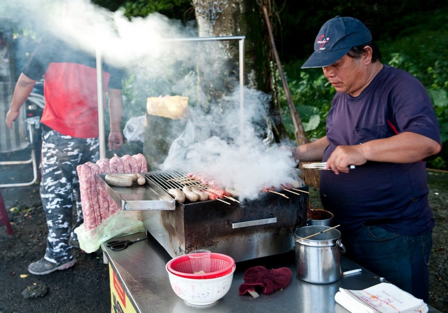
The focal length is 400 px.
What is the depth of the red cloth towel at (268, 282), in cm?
219.3
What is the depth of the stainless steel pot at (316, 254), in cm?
219.1
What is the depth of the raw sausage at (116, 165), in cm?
346.1
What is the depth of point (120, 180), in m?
2.787
